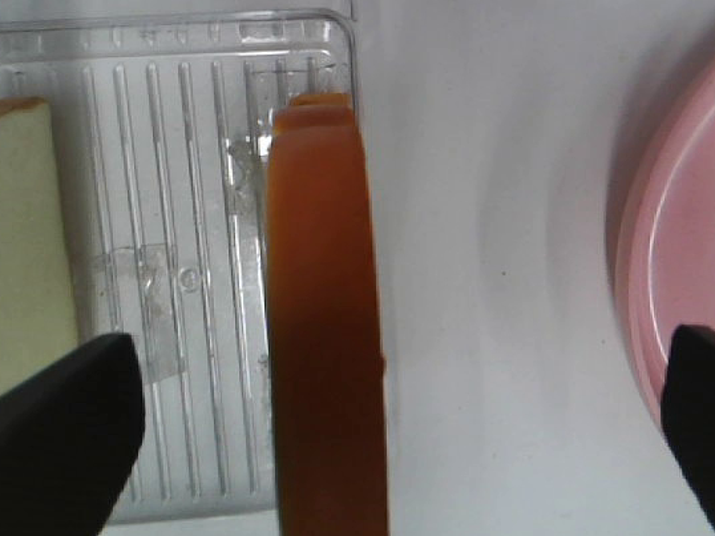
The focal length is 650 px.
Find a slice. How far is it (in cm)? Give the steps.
Location: (320, 269)
Edge pixels: (270, 341), (379, 335)
Apparent span = √((379 − 270)² + (341 − 335)²) = 109 px
Real span ≈ 1.7 cm
Distance from the camera = focal length × real span / apparent span = 650 × 1.7 / 109 = 10.1 cm
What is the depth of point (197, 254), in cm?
23.9
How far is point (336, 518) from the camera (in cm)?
10.8
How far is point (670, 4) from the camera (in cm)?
23.9
